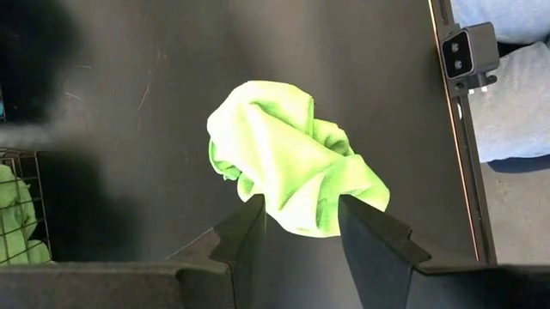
For the log: distance between point (513, 99) and point (152, 48), in millimetres? A rough figure will do. Answer: Around 602 mm.
For the log: distance between point (375, 23) and point (157, 149), in millimetres? A rough figure will do. Answer: Around 303 mm.
For the log: distance between point (174, 215) and point (227, 90), in millimetres? A rough figure will do. Answer: Around 172 mm.
I'm trying to tell which is farther from the camera, point (513, 99) or point (227, 90). Answer: Point (513, 99).
i need the depth for point (157, 149)
Measure in millimetres. A rough figure will do. Answer: Around 352 mm.
I need to know if point (432, 227) is closer than 600 mm to the camera. Reply YES or NO. Answer: YES.
Please report the distance between the lens and point (174, 215). Measure in millimetres. A rough figure will do. Answer: Around 356 mm.
How far from the camera would you say point (375, 23) is, in millimetres? A rough figure will do. Answer: Around 317 mm.
